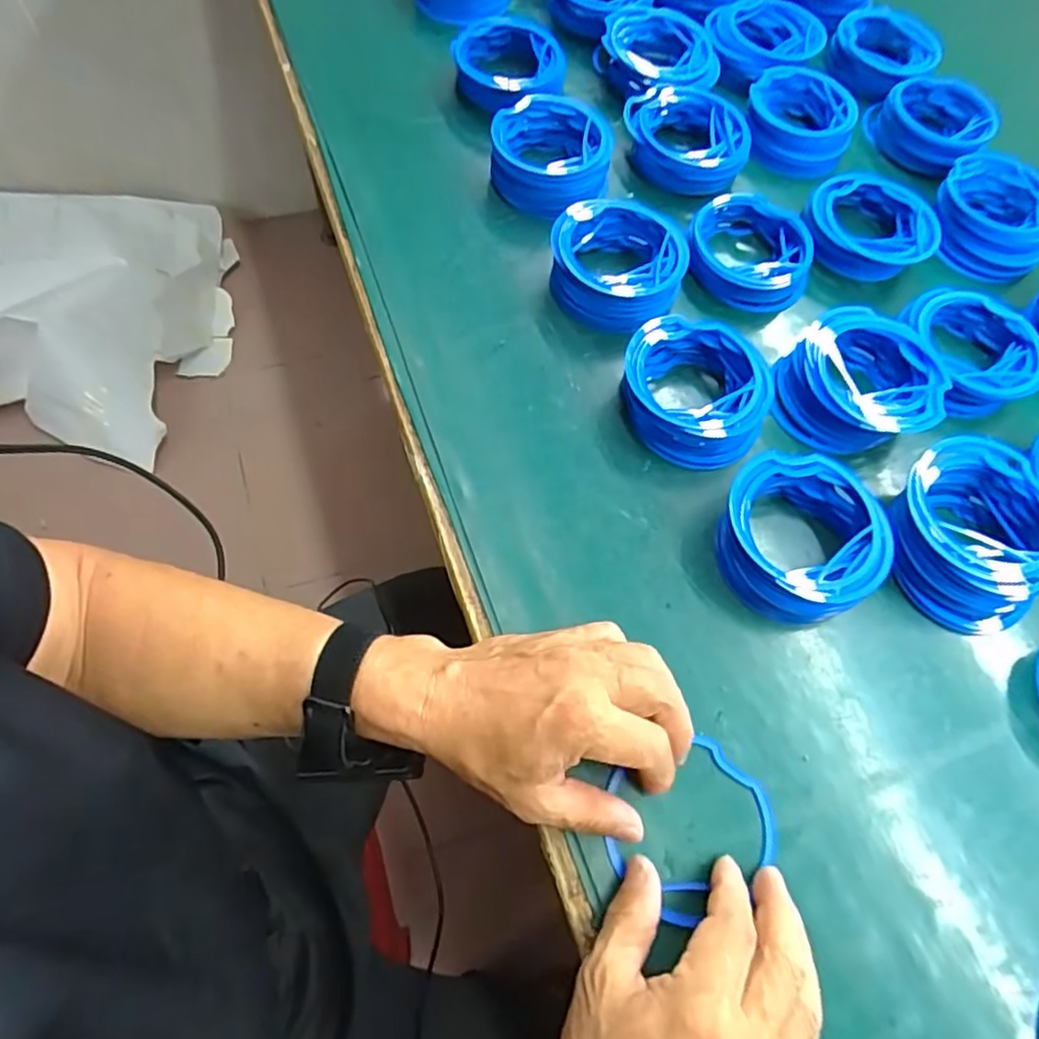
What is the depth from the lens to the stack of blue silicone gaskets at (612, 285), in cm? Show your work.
Opposite edges: (551, 266), (688, 266)
Actual size parallel to the image plane ≈ 10.5 cm
Size in the image = 688 - 551 = 137 px
Focal length ≈ 640 px
Distance from the camera = focal length × actual size / size in the image = 640 × 10.5 / 137 = 49.1 cm
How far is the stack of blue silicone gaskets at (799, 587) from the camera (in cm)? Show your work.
Opposite edges: (715, 539), (894, 539)
Actual size parallel to the image plane ≈ 11.3 cm
Size in the image = 894 - 715 = 179 px
Distance from the camera = focal length × actual size / size in the image = 640 × 11.3 / 179 = 40.4 cm
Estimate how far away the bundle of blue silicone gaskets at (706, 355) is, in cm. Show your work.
Opposite edges: (695, 319), (695, 470)
Actual size parallel to the image plane ≈ 10.4 cm
Size in the image = 470 - 319 = 151 px
Distance from the camera = focal length × actual size / size in the image = 640 × 10.4 / 151 = 44.1 cm
